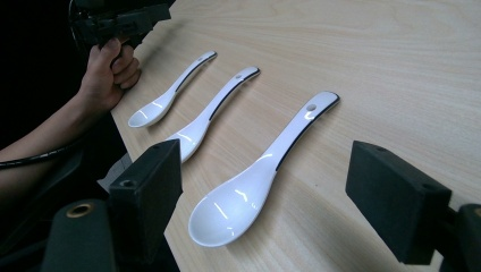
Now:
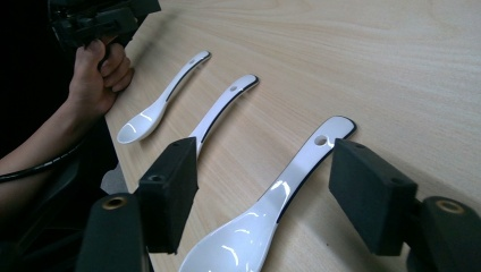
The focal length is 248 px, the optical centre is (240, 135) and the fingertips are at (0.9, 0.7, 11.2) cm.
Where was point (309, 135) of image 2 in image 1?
[301, 107]
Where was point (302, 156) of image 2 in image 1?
[294, 123]
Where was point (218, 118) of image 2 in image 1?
[223, 102]
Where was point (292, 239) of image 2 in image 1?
[287, 185]
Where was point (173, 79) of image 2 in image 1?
[181, 74]
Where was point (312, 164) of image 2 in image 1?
[302, 127]
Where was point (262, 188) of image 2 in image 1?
[261, 152]
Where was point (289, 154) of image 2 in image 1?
[285, 123]
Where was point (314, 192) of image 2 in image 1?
[305, 148]
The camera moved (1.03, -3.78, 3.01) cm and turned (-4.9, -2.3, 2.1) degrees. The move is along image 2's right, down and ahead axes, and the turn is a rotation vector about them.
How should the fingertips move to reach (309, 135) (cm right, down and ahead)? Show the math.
In image 1: (301, 107)
Lens distortion: small
Corrected for the turn = (301, 107) rotated by (4.9, 2.3, -2.1) degrees = (311, 82)
Disparity in y = 82 - 135 = -53 px
Pixels from centre = 82 - 135 = -53 px
Depth = (focal length × move down - pixels from centre × move ahead) / disparity = (248 × (-3.78) - (-53) × 3.01) / (-53) = (-937.44 - (-159.53)) / (-53) = -777.91 / (-53) = 14.7 cm
Right of the camera = (x - centre x) × depth / focal length = (309 - 240) × 14.7 / 248 = 4.1 cm
Down from the camera = (y - centre y) × depth / focal length = (135 - 135) × 14.7 / 248 = 0.0 cm
From the fingertips = (right, down, depth) - fingertips = (4.1, 0.0, 14.7) - (0.9, 0.7, 11.2) = (3.2, -0.7, 3.5) cm
Would the fingertips close on that exact spot? no
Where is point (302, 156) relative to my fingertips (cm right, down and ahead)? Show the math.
In image 1: (294, 123)
Lens distortion: small
Corrected for the turn = (294, 123) rotated by (4.9, 2.3, -2.1) degrees = (304, 99)
Disparity in y = 99 - 156 = -57 px
Pixels from centre = 99 - 135 = -36 px
Depth = (focal length × move down - pixels from centre × move ahead) / disparity = (248 × (-3.78) - (-36) × 3.01) / (-57) = (-937.44 - (-108.36)) / (-57) = -829.08 / (-57) = 14.5 cm
Right of the camera = (x - centre x) × depth / focal length = (302 - 240) × 14.5 / 248 = 3.6 cm
Down from the camera = (y - centre y) × depth / focal length = (156 - 135) × 14.5 / 248 = 1.2 cm
From the fingertips = (right, down, depth) - fingertips = (3.6, 1.2, 14.5) - (0.9, 0.7, 11.2) = (2.7, 0.5, 3.3) cm
Would the fingertips close on that exact spot? no
